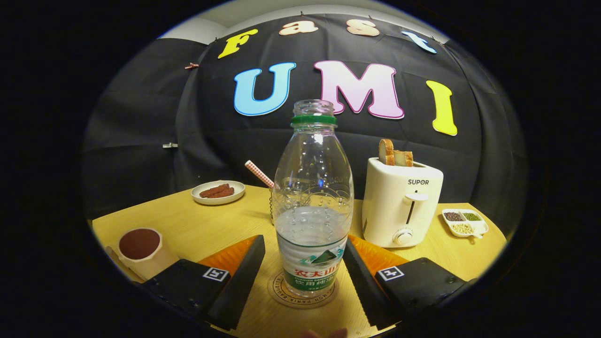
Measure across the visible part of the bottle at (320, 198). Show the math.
Physical span ~ 5.6 cm
Edge pixels: (271, 194), (353, 201)
Span in pixels = sqrt((353 - 271)**2 + (201 - 194)**2) = 82 px
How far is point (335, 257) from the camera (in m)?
0.10
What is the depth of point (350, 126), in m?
0.52
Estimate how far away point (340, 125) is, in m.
0.53
